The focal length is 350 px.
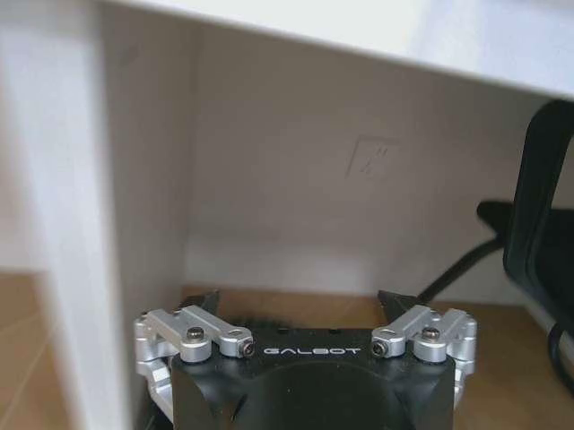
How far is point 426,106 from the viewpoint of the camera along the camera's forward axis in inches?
25.66

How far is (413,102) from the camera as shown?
0.647 meters

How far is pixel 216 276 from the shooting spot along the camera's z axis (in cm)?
81.7

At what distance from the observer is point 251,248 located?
79.9 cm

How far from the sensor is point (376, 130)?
0.663 m

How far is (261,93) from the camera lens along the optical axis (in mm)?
603

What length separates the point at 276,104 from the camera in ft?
2.017

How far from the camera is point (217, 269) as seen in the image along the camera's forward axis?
82.0 centimetres
